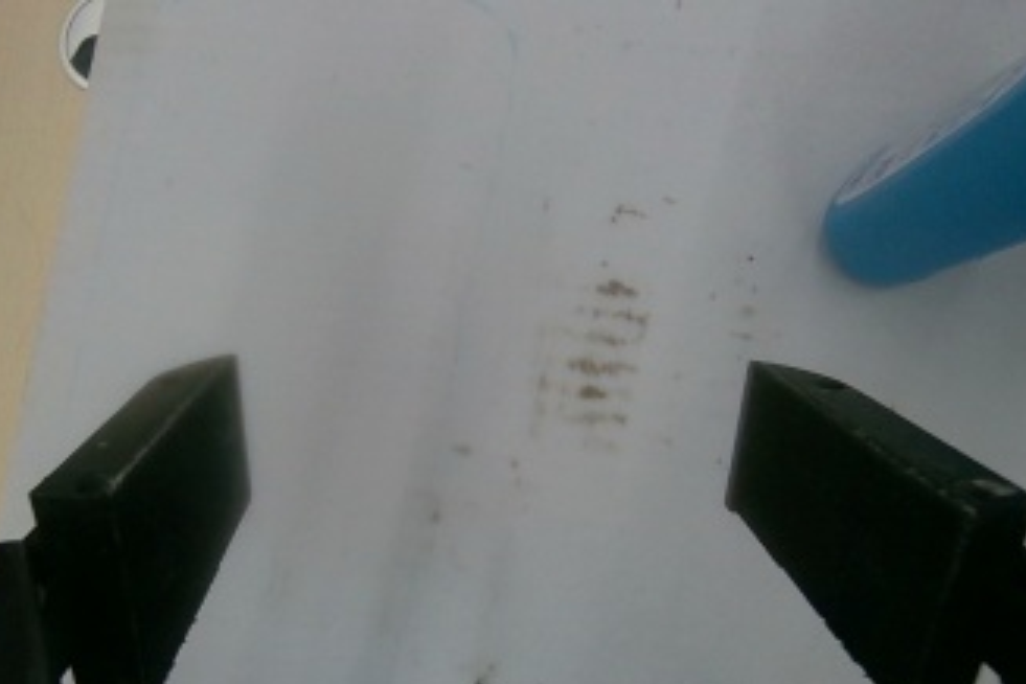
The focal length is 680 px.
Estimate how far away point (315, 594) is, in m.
0.303
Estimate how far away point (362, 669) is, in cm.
29.9
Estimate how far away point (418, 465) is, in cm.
29.9
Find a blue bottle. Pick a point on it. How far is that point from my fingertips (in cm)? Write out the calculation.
Where the fingertips would meet: at (479, 422), depth ≈ 11.4 cm
Blue bottle: at (971, 189), depth ≈ 19.0 cm
Ahead = object depth - fingertip depth = 19.0 - 11.4 = 7.6 cm
Right of the fingertips ≈ 14.6 cm
Down from the fingertips ≈ -6.0 cm
Straight-line distance = sqrt(ahead^2 + right^2 + down^2) = sqrt(7.6^2 + 14.6^2 + (-6.0)^2) = 17.5 cm
